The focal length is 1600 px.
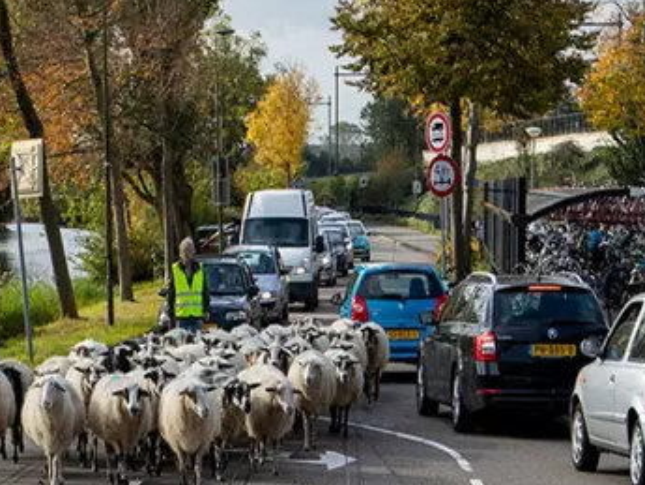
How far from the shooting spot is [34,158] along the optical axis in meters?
25.2

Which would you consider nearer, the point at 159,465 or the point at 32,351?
the point at 159,465

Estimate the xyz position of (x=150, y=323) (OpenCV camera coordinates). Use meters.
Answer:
(-3.64, 1.71, 33.79)

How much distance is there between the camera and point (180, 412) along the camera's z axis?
45.4ft

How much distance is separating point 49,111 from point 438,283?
63.6 feet

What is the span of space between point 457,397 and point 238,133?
61380mm

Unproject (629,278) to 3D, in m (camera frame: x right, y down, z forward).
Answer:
(6.36, 0.75, 34.04)

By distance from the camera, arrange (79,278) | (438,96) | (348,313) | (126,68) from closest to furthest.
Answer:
(348,313), (438,96), (126,68), (79,278)

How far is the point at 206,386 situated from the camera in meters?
14.2

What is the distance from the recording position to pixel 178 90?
4583 centimetres

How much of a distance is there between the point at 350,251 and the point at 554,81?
26.9 meters

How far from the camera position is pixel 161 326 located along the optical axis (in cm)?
2599

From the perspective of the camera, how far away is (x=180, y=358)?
697 inches

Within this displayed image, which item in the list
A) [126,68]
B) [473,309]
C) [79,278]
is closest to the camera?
[473,309]

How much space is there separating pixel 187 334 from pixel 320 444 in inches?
135

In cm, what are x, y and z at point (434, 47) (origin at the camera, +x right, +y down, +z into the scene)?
(227, -395, 3295)

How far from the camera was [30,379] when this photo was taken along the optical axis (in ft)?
55.8

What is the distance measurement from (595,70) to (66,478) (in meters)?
54.8

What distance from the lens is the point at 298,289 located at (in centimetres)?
4221

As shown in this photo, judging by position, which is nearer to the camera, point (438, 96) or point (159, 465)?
point (159, 465)

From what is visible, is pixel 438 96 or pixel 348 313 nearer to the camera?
pixel 348 313

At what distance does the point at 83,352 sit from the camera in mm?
17214

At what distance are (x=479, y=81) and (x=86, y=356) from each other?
18018 millimetres
